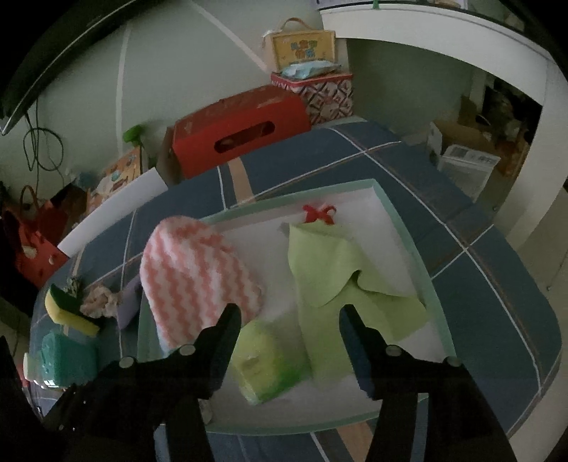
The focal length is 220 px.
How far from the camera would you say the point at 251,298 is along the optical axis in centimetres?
20.3

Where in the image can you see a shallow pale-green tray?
[403, 237]

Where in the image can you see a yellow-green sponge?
(67, 309)

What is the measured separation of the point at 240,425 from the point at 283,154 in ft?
1.286

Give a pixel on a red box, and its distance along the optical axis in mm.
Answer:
[240, 123], 435 mm

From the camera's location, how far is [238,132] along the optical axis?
17.66 inches

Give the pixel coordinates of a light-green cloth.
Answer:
(340,269)

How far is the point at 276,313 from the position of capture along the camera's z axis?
0.672ft

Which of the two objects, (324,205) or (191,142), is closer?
(324,205)

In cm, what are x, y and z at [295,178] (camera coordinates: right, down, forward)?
(1.3, -10.8, 31.2)

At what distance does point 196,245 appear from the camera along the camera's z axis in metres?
0.181

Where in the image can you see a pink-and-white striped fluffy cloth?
(199, 274)

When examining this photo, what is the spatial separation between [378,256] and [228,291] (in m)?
0.154

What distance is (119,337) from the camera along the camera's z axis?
218mm

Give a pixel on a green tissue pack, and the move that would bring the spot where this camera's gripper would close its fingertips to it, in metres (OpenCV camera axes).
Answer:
(270, 363), offset (-0.014, 0.050, 0.024)

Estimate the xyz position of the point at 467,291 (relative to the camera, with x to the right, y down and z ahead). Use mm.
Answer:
(190, 43, 169)

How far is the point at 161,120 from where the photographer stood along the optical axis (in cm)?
52.9

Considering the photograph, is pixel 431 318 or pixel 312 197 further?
pixel 312 197

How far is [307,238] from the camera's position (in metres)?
0.201

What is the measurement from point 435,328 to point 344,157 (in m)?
0.277

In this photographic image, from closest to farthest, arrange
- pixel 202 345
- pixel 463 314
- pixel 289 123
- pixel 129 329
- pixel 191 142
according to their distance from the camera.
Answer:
pixel 202 345, pixel 463 314, pixel 129 329, pixel 191 142, pixel 289 123

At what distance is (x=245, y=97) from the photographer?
0.515 metres

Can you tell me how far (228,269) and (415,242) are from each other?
199mm
